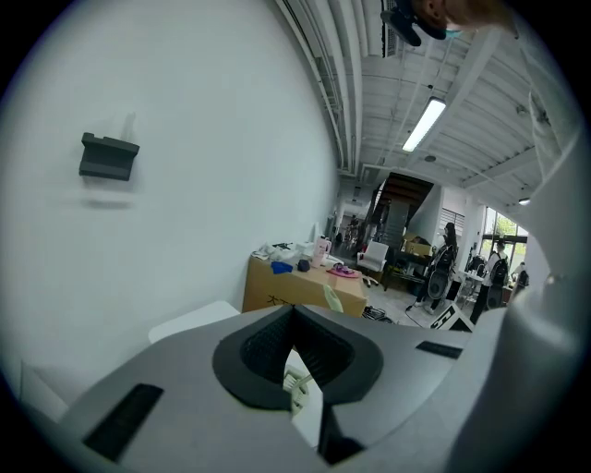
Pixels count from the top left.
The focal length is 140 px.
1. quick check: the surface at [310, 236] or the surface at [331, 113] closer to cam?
the surface at [331, 113]
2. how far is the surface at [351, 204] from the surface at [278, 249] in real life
approximately 3.29 m
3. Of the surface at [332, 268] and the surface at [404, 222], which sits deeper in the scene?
the surface at [404, 222]
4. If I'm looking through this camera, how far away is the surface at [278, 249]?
approximately 1.08 m
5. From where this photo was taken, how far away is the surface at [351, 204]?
approximately 3.65 m
